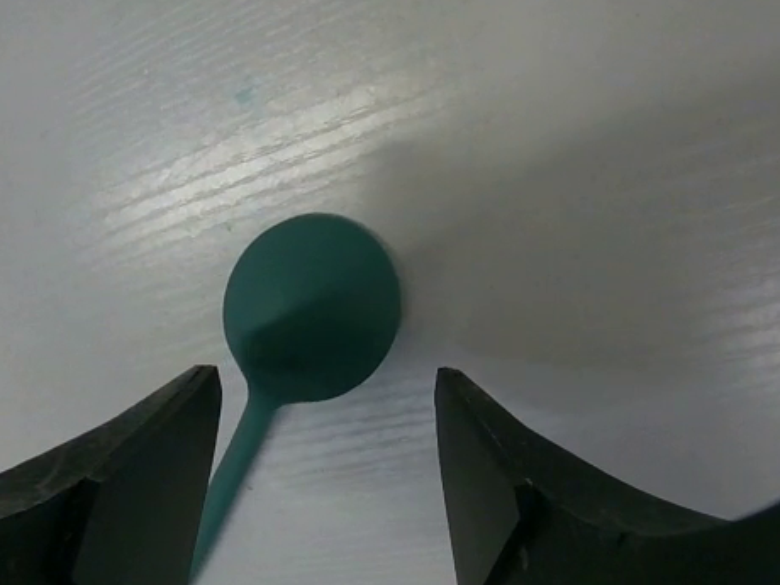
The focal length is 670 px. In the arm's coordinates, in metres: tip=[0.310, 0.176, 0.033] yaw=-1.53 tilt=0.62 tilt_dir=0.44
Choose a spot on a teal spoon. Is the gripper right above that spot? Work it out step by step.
Teal spoon: at (311, 304)
Going straight down, the gripper lands at: (340, 364)
Offset right in the image ≈ -0.007 m
Offset up in the image ≈ 0.014 m
Image right, in the arm's axes = (cos(yaw), sin(yaw)) = (cos(-1.53), sin(-1.53)) = (0.041, -0.999)
Image up, in the arm's axes = (-sin(yaw), cos(yaw)) = (0.999, 0.041)
Move = offset right * image right + offset up * image up = -0.007 * (0.041, -0.999) + 0.014 * (0.999, 0.041) = (0.014, 0.008) m
Target = tip + move = (0.310, 0.176) + (0.014, 0.008) = (0.324, 0.184) m
Length of the move = sqrt(0.014^2 + 0.008^2) = 0.016 m
Lined up (within 0.02 m)? 0.016 < 0.02, so yes
